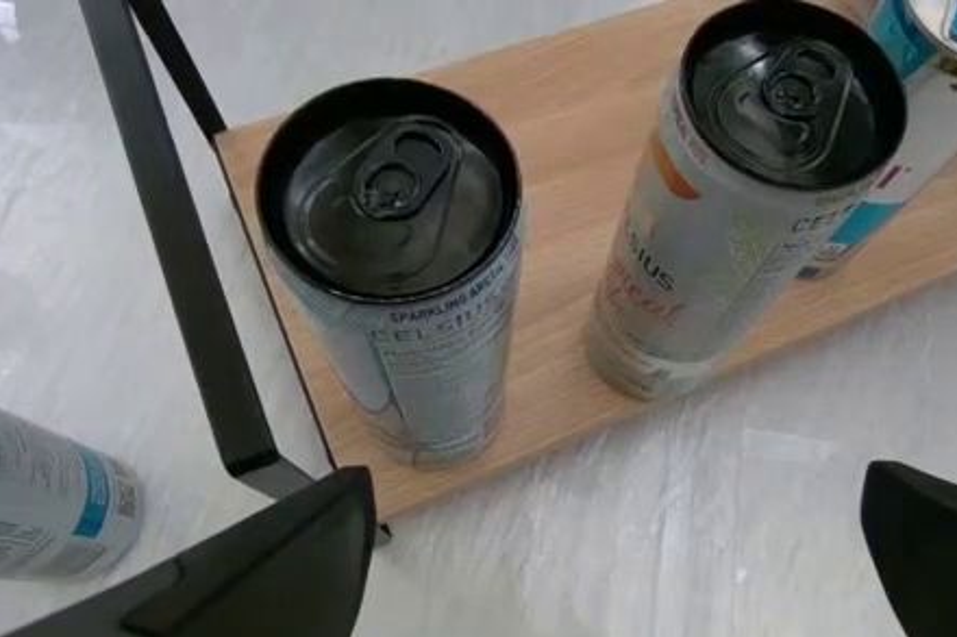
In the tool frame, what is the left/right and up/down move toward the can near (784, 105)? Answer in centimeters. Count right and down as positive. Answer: (4.3, -6.1)
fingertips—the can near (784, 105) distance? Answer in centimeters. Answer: 11.0
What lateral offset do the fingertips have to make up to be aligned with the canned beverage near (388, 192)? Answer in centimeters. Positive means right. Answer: -4.5
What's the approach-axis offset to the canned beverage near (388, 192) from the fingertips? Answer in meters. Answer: 0.056
